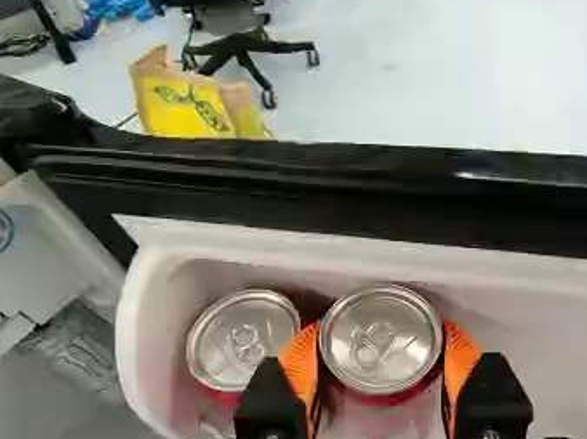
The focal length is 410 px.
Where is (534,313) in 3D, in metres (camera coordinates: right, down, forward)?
(0.101, 0.039, 0.157)

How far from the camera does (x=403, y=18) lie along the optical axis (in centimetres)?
227.8

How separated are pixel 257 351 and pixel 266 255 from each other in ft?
0.14

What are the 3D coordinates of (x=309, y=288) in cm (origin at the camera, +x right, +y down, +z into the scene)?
(0.9, 3.5, 20.7)

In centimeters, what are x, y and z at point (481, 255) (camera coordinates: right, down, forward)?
(7.2, 1.4, 15.0)

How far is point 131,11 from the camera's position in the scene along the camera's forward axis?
2884 mm

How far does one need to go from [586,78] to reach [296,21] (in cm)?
153.3

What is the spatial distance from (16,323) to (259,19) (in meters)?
1.99

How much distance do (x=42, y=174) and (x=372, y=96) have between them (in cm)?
170.0

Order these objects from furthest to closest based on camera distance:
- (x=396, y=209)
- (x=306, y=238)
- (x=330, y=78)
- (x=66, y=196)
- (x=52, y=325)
(x=330, y=78) > (x=52, y=325) > (x=66, y=196) > (x=306, y=238) > (x=396, y=209)

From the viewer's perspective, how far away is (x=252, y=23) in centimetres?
198.9

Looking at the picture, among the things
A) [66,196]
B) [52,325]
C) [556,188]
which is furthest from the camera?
[52,325]

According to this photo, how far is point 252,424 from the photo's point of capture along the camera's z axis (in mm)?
128

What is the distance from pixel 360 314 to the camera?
6.84 inches

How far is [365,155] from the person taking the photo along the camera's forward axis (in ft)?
0.53

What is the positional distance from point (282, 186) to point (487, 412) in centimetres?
11.1

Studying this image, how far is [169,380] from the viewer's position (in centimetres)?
20.3

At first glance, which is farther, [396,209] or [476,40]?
[476,40]

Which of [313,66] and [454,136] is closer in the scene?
[454,136]

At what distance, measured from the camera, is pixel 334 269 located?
0.18m

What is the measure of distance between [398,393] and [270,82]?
1.88 meters

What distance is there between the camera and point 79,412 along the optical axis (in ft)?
1.96

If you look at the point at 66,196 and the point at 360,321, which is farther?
the point at 66,196
